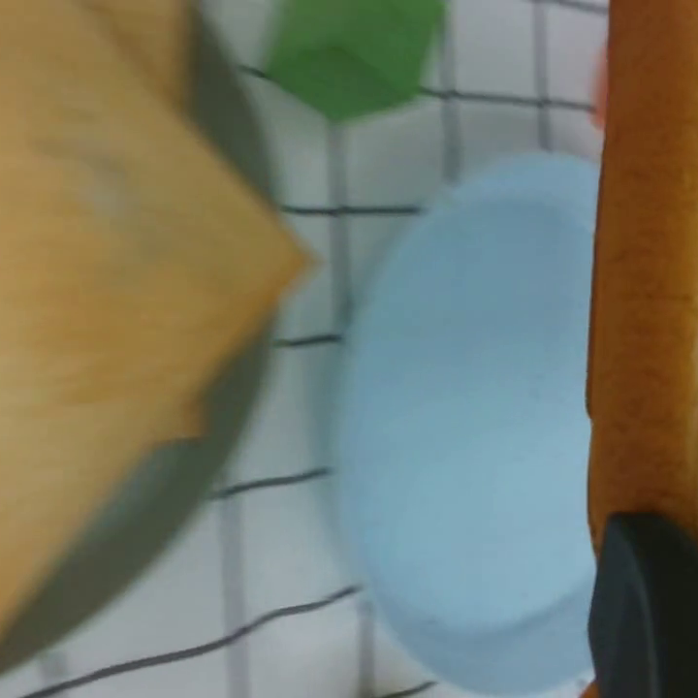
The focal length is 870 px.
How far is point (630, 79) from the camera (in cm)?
11.2
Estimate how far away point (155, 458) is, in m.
0.231
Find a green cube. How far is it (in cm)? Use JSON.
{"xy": [348, 56], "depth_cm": 23.3}
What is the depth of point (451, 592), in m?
0.301
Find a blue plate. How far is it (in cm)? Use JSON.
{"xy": [460, 420], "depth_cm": 30.4}
